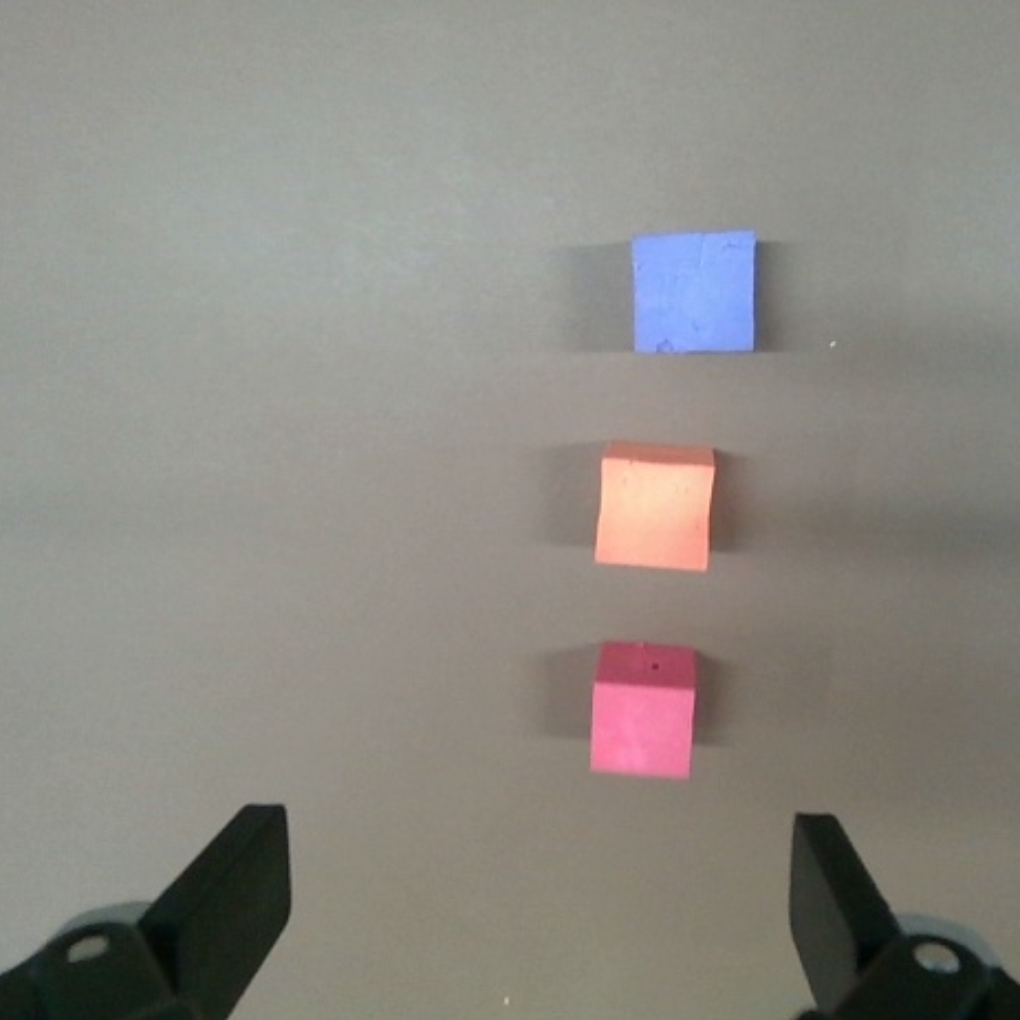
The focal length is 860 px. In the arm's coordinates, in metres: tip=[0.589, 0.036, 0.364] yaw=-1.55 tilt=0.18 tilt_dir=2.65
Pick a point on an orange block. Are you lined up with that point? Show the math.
Orange block: pixel (657, 507)
Going straight down, the gripper lands at: (628, 508)
Gap right in the picture: about 0.016 m
Gap up in the picture: about 0.001 m
Picture right, in the arm's axes = (cos(yaw), sin(yaw)) = (cos(-1.55), sin(-1.55)) = (0.021, -1.000)
Picture up, in the arm's axes = (-sin(yaw), cos(yaw)) = (1.000, 0.021)
Move = gap right * picture right + gap up * picture up = 0.016 * (0.021, -1.000) + 0.001 * (1.000, 0.021) = (0.001, -0.016) m
New position = tip + move = (0.589, 0.036) + (0.001, -0.016) = (0.590, 0.020) m
Length of the move = sqrt(0.001^2 + (-0.016)^2) = 0.016 m
Lined up (within 0.02 m)? 0.016 < 0.02, so yes
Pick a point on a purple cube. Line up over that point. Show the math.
Purple cube: pixel (692, 289)
Going straight down, the gripper lands at: (628, 508)
Gap right in the picture: about 0.034 m
Gap up in the picture: about 0.115 m
Picture right, in the arm's axes = (cos(yaw), sin(yaw)) = (cos(-1.55), sin(-1.55)) = (0.021, -1.000)
Picture up, in the arm's axes = (-sin(yaw), cos(yaw)) = (1.000, 0.021)
Move = gap right * picture right + gap up * picture up = 0.034 * (0.021, -1.000) + 0.115 * (1.000, 0.021) = (0.116, -0.032) m
New position = tip + move = (0.589, 0.036) + (0.116, -0.032) = (0.705, 0.004) m
Length of the move = sqrt(0.116^2 + (-0.032)^2) = 0.120 m
Lined up to begin with (within 0.02 m)? 0.120 >= 0.02, so no
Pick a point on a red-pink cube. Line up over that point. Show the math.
Red-pink cube: pixel (644, 710)
Going straight down, the gripper lands at: (628, 508)
Gap right in the picture: about 0.008 m
Gap up in the picture: about -0.122 m
Picture right, in the arm's axes = (cos(yaw), sin(yaw)) = (cos(-1.55), sin(-1.55)) = (0.021, -1.000)
Picture up, in the arm's axes = (-sin(yaw), cos(yaw)) = (1.000, 0.021)
Move = gap right * picture right + gap up * picture up = 0.008 * (0.021, -1.000) + (-0.122) * (1.000, 0.021) = (-0.122, -0.011) m
New position = tip + move = (0.589, 0.036) + (-0.122, -0.011) = (0.467, 0.025) m
Length of the move = sqrt((-0.122)^2 + (-0.011)^2) = 0.122 m
Lined up to begin with (within 0.02 m)? 0.122 >= 0.02, so no
